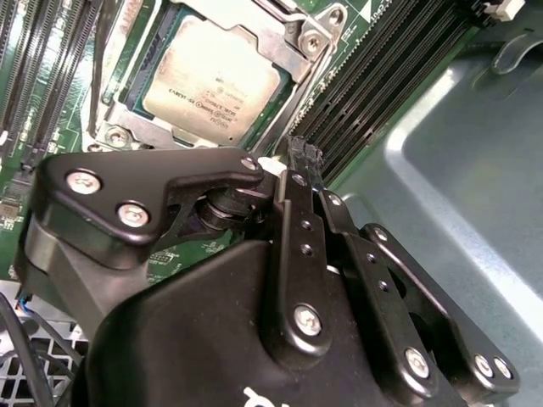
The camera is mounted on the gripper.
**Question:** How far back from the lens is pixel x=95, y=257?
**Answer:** 2.7 inches

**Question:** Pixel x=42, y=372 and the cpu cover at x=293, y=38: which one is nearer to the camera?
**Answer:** The cpu cover at x=293, y=38

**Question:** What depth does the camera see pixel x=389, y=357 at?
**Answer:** 2.7 inches

